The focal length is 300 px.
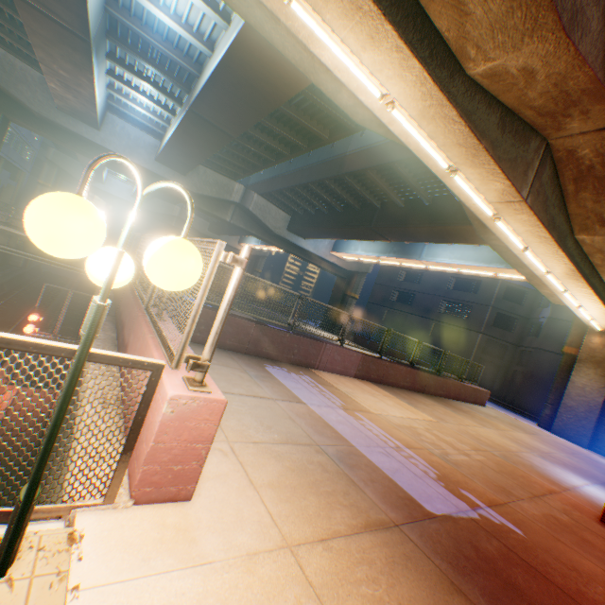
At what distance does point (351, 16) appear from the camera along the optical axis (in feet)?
14.8

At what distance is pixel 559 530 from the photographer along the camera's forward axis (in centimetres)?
471

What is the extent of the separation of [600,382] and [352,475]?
18.9m

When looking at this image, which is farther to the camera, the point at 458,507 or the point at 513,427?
the point at 513,427

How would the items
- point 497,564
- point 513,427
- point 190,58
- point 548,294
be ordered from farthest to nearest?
point 548,294
point 513,427
point 190,58
point 497,564

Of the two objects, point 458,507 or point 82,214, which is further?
point 458,507

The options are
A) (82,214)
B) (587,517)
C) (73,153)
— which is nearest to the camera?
(82,214)

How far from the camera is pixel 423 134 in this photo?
6398 millimetres

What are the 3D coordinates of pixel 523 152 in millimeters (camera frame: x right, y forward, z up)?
(5099, 6988, 3461)

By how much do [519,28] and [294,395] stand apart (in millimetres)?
7213

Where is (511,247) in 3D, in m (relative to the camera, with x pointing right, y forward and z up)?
(7.11, 10.27, 1.88)

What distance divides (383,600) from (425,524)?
151 centimetres

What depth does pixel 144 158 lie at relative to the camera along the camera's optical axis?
20.3 meters

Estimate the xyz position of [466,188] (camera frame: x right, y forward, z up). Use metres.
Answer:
(4.14, 7.63, 2.87)

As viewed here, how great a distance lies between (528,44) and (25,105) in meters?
23.8

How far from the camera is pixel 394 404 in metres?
9.36

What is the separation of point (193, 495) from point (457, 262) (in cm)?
2015

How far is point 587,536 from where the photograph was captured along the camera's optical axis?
4.89m

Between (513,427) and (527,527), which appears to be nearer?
(527,527)

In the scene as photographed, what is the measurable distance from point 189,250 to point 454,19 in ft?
19.3

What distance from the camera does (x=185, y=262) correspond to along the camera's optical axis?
58.0 inches

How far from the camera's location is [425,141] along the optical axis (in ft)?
21.6

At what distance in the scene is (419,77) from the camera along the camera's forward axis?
5.10 metres
